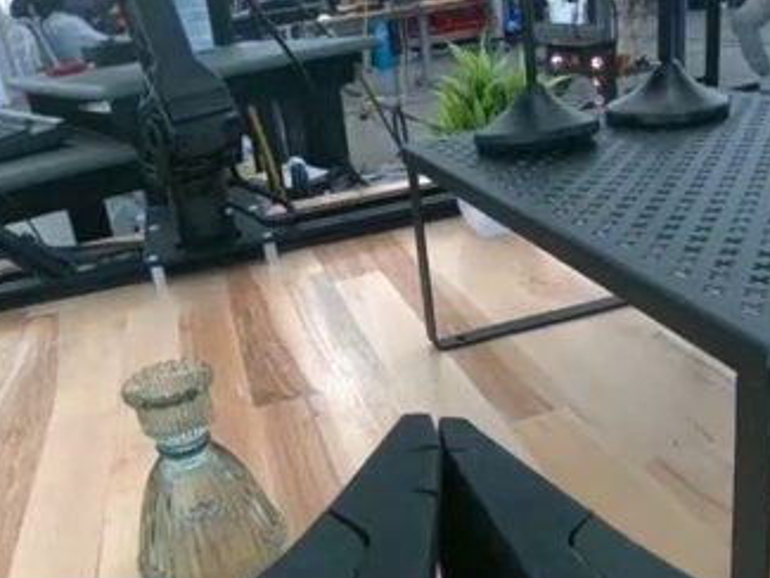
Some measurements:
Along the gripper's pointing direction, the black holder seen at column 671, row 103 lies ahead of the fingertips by 0.34m.
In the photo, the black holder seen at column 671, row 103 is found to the right of the gripper.
